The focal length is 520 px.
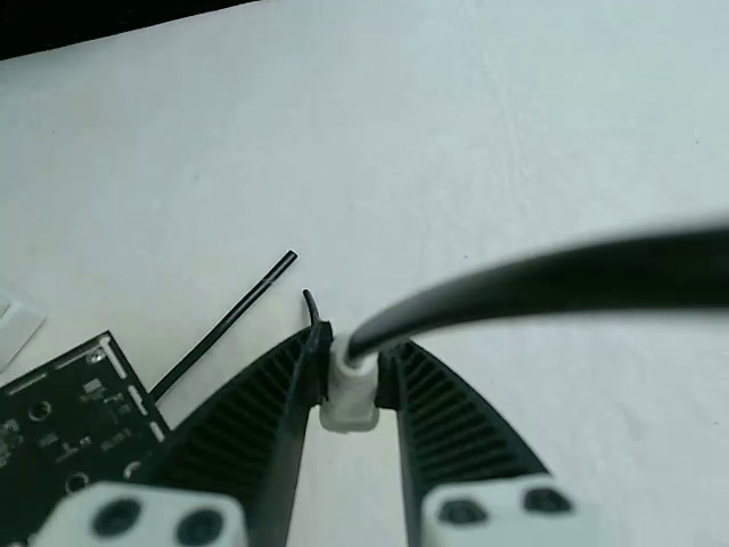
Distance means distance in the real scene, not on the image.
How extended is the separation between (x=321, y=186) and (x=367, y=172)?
25 mm

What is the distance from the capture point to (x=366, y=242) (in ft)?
0.842

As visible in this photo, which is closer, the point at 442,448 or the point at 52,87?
the point at 442,448

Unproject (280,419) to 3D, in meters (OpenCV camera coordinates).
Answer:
(-0.015, 0.029, 0.098)

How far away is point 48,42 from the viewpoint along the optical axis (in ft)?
1.178

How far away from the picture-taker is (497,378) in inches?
8.76

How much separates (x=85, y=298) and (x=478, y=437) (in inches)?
9.62

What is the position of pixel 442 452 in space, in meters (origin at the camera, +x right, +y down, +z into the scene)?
(0.015, 0.033, 0.090)

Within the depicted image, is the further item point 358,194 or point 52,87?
point 52,87

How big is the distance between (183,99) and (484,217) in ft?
0.643

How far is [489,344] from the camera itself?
0.229m

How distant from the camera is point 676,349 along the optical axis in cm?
21.5

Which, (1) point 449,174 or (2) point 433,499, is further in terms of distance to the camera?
(1) point 449,174

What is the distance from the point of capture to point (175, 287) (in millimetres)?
266

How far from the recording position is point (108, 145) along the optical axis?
12.36 inches

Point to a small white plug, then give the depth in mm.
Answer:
[347, 393], 120 mm

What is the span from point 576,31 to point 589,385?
0.641ft

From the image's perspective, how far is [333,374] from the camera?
0.122m
